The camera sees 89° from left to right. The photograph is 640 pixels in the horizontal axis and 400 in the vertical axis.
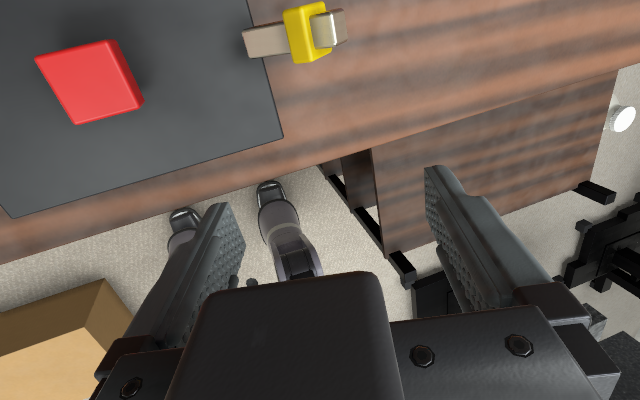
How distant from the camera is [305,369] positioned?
42 mm

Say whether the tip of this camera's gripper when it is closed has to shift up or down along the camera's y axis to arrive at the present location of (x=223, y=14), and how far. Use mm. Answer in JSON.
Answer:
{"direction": "up", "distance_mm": 111}

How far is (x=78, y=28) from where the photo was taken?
0.17m

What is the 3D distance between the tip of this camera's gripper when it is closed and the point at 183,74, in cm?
12.2

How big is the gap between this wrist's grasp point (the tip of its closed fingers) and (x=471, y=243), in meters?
0.07

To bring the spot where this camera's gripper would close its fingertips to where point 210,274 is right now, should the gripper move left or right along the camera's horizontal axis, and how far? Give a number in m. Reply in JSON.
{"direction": "left", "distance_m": 0.046}

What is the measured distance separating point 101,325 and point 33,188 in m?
1.04

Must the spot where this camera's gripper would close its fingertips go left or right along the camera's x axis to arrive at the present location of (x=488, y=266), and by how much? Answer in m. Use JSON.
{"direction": "right", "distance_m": 0.043}

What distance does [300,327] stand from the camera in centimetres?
4.8

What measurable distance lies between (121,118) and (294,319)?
0.652 feet

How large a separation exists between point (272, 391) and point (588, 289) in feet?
9.16

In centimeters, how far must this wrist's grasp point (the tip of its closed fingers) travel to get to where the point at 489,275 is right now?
8.3

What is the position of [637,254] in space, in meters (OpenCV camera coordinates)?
(1.727, 0.297, 1.779)

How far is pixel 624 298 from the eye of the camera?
92.38 inches

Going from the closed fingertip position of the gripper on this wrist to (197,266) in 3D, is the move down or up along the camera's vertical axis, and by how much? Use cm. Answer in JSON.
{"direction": "down", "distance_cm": 2.0}

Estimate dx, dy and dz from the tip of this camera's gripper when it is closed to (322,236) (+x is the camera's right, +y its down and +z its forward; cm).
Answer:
(0.6, 14.2, 115.6)

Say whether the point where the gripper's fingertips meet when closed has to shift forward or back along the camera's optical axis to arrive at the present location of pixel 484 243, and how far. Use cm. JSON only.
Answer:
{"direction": "back", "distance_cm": 6.0}

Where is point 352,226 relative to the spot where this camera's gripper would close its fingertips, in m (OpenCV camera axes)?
(0.129, 0.104, 1.177)

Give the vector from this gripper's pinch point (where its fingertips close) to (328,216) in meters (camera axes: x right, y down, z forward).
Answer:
(0.029, 0.060, 1.120)

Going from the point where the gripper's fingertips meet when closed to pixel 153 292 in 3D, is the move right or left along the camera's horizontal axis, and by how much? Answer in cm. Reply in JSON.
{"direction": "left", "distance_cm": 6.0}
